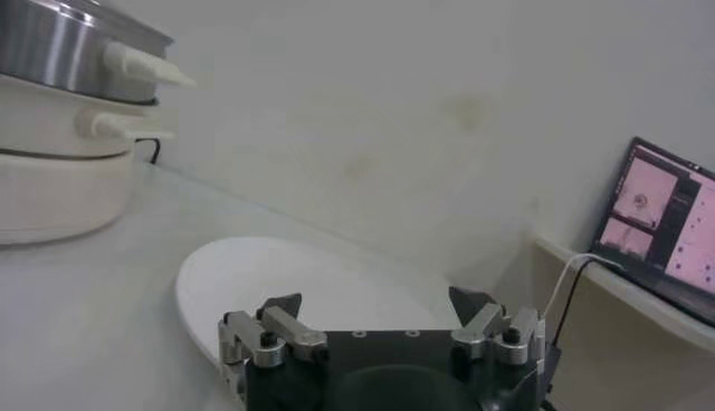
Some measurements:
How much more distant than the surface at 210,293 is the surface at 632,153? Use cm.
39.3 cm.
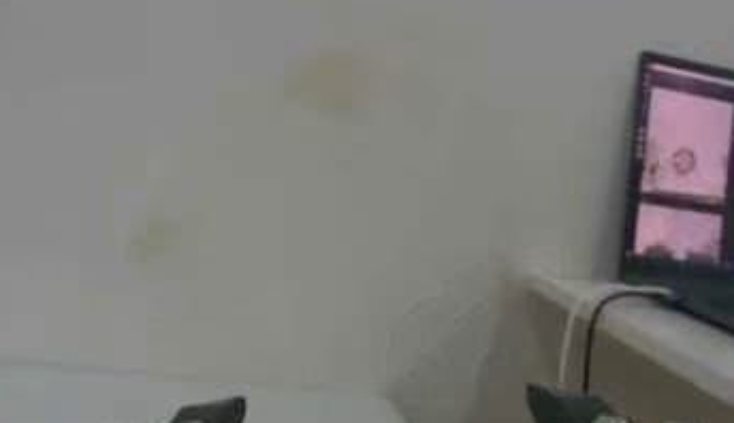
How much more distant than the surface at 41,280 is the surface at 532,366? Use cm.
13.3 cm.
